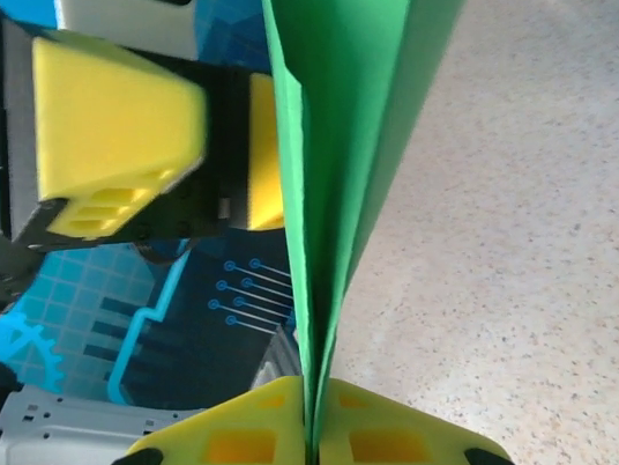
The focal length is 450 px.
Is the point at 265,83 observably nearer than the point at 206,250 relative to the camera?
Yes

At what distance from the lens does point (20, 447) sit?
0.37 metres

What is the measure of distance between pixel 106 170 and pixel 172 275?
0.68 m

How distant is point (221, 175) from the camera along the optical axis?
7.07 inches

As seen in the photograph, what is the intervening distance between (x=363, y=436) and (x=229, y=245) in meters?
0.71

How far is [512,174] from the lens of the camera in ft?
1.40

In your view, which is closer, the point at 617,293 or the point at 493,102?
the point at 617,293

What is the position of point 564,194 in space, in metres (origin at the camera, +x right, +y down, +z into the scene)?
(0.207, -0.031, 0.368)

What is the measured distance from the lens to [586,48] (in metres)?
0.40

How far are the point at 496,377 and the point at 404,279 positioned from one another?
0.18 meters

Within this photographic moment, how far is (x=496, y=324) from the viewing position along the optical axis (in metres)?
0.38

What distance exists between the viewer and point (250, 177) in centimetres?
16.6

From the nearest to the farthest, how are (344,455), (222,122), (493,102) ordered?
(344,455), (222,122), (493,102)

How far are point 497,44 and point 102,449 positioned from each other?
590 mm

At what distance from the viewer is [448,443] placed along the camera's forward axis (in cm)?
6.4

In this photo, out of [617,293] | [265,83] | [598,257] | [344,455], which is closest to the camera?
[344,455]

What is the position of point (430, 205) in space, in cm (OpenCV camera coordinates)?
(14.1, -3.2, 53.0)

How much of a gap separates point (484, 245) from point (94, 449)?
1.320 ft

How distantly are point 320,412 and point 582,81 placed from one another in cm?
42.8

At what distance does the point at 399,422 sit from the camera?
0.07 m

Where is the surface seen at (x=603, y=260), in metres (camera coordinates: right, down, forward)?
(0.208, 0.020, 0.318)

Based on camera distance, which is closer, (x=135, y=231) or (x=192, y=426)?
(x=192, y=426)

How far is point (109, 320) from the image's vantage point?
2.407ft
